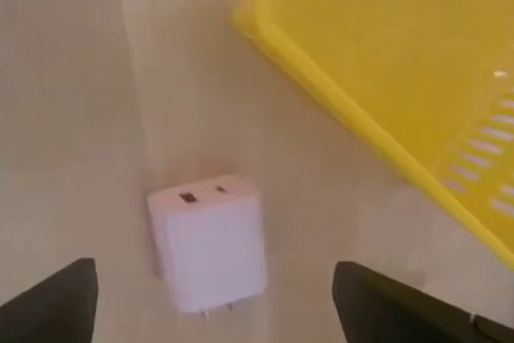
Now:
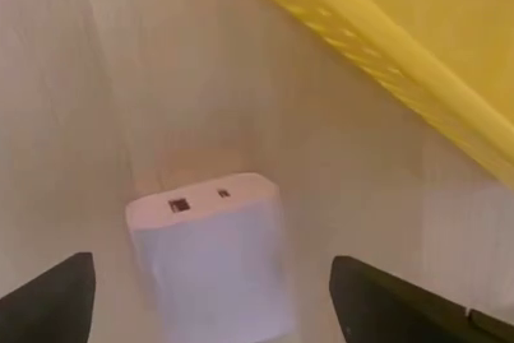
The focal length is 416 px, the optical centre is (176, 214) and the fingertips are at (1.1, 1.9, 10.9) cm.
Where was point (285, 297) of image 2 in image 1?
[260, 264]
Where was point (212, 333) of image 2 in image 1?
[211, 291]
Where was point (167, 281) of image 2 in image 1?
[181, 253]
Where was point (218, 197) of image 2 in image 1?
[217, 192]
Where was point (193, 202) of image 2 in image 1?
[198, 195]
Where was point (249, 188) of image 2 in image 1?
[239, 186]
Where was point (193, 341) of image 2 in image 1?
[194, 297]
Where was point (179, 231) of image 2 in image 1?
[192, 217]
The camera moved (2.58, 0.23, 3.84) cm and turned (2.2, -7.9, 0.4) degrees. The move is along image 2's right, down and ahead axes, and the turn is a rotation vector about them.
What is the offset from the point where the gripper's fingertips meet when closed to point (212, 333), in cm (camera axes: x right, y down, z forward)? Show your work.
Same point in image 1: (211, 291)
Lens distortion: small
Corrected for the turn = (211, 291) rotated by (-2.2, 7.9, -0.4) degrees = (271, 309)
Disparity in x = 271 - 212 = 59 px
Pixels from centre = 271 - 176 = 95 px
Depth = (focal length × move right - pixels from centre × move ahead) / disparity = (416 × 2.58 - 95 × 3.84) / 59 = (1073.28 - 364.8) / 59 = 708.48 / 59 = 12.0 cm
Right of the camera = (x - centre x) × depth / focal length = (212 - 176) × 12.0 / 416 = 1.0 cm
Down from the camera = (y - centre y) × depth / focal length = (333 - 214) × 12.0 / 416 = 3.4 cm
From the fingertips = (right, down, depth) - fingertips = (1.0, 3.4, 12.0) - (1.1, 1.9, 10.9) = (-0.1, 1.5, 1.1) cm
Between the fingers? no
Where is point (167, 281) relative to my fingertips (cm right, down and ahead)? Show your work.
Same point in image 1: (181, 253)
Lens distortion: small
Corrected for the turn = (181, 253) rotated by (-2.2, 7.9, -0.4) degrees = (239, 270)
Disparity in x = 239 - 167 = 72 px
Pixels from centre = 239 - 176 = 63 px
Depth = (focal length × move right - pixels from centre × move ahead) / disparity = (416 × 2.58 - 63 × 3.84) / 72 = (1073.28 - 241.92) / 72 = 831.36 / 72 = 11.5 cm
Right of the camera = (x - centre x) × depth / focal length = (167 - 176) × 11.5 / 416 = -0.2 cm
Down from the camera = (y - centre y) × depth / focal length = (281 - 214) × 11.5 / 416 = 1.9 cm
From the fingertips = (right, down, depth) - fingertips = (-0.2, 1.9, 11.5) - (1.1, 1.9, 10.9) = (-1.3, 0.0, 0.6) cm
Between the fingers? maybe
